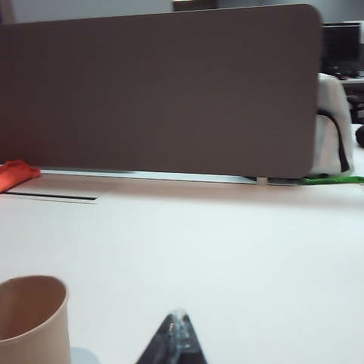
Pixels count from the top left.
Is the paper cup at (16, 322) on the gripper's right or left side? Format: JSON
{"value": "left"}
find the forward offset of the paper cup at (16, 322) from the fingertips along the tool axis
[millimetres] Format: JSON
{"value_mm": 121}
